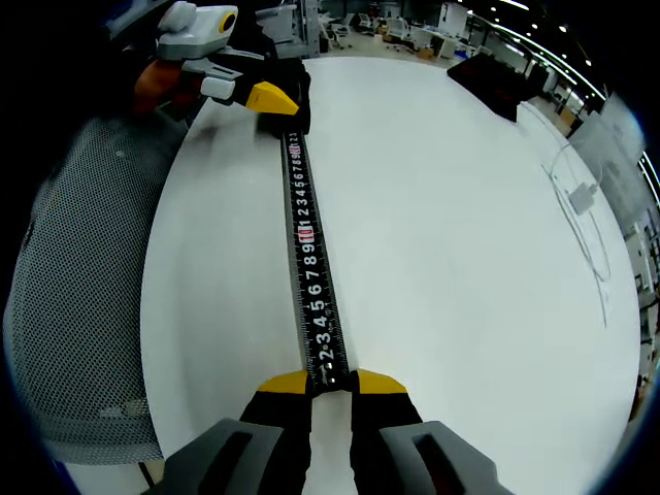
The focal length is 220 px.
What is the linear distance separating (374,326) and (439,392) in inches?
2.65

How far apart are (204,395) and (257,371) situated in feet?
0.162

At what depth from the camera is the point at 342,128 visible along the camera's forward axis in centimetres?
20.5

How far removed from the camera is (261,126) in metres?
0.214

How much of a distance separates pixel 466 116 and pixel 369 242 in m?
0.285

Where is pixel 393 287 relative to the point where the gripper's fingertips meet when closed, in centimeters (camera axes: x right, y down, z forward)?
(3.8, -4.6, 1.7)

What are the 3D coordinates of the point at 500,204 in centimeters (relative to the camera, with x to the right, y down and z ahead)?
(17.2, -6.0, 16.8)

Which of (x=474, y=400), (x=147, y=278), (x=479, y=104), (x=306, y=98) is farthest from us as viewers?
(x=479, y=104)

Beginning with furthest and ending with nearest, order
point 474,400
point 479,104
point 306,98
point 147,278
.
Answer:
point 479,104 > point 306,98 > point 147,278 > point 474,400

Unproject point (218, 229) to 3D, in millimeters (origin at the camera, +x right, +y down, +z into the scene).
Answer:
(-94, -28, 163)

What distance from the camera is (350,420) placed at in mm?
111

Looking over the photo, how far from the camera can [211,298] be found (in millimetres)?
142

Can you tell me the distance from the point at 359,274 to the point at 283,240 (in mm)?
60

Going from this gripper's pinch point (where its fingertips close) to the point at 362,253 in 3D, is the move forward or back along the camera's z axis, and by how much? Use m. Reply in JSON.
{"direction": "forward", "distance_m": 0.027}

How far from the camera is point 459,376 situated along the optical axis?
118 mm

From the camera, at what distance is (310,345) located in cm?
10.9

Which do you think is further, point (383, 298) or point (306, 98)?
point (306, 98)

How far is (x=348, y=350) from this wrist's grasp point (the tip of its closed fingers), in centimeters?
1.0

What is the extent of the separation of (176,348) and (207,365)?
32 mm

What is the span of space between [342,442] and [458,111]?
1.356ft

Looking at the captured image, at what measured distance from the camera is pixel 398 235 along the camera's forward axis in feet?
0.513

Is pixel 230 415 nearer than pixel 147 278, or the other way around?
pixel 230 415

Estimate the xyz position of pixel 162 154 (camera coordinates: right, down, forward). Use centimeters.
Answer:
(-24.3, -15.7, 21.4)

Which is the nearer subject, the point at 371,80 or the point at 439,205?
the point at 439,205

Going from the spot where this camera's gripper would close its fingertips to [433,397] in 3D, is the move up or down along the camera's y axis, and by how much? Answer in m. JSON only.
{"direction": "down", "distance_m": 0.028}

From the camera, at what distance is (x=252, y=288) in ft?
0.475

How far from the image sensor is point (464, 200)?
0.169 meters
